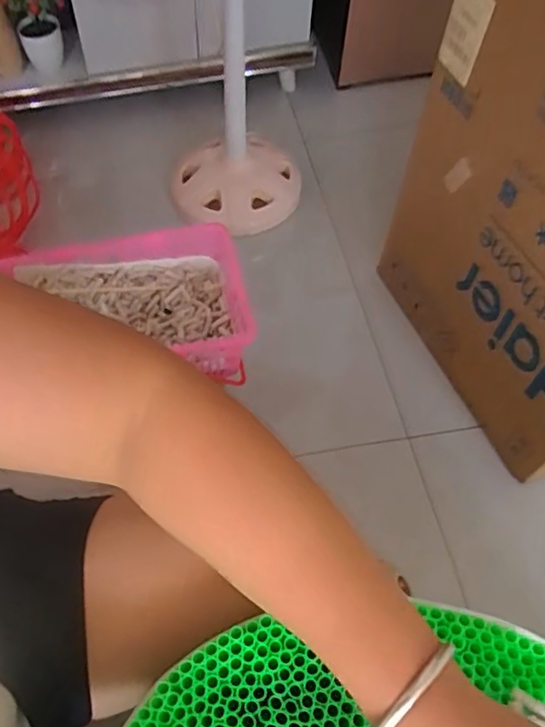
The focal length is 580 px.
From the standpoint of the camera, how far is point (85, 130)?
1479 millimetres

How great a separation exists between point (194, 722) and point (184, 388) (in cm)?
19.9

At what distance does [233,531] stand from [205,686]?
120 millimetres

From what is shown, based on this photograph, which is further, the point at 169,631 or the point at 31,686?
the point at 31,686

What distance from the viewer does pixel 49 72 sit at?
4.529 ft

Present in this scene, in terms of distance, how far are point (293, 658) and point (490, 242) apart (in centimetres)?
73.0

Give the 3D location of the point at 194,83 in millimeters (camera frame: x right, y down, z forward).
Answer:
(-182, -591, 1401)

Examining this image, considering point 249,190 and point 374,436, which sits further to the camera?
point 249,190

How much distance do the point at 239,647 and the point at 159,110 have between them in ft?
4.46

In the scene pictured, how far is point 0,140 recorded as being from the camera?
4.043 ft

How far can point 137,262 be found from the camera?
81.4 cm

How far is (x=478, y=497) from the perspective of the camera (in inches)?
37.95

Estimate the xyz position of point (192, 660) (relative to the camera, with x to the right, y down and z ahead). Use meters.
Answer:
(-0.049, 0.185, 0.330)

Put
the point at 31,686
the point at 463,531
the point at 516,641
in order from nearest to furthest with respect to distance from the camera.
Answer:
the point at 516,641 < the point at 31,686 < the point at 463,531

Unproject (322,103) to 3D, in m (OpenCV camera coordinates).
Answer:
(0.101, -0.572, 1.491)

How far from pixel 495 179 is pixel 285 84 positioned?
2.460 ft

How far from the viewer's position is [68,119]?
1.46 metres

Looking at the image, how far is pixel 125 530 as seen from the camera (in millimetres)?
405

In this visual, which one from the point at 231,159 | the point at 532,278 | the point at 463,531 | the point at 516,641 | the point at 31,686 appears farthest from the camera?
the point at 231,159

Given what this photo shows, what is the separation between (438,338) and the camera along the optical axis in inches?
42.64

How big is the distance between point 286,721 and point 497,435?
766 millimetres

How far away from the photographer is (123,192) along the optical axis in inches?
60.16

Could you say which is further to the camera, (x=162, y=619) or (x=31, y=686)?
(x=31, y=686)
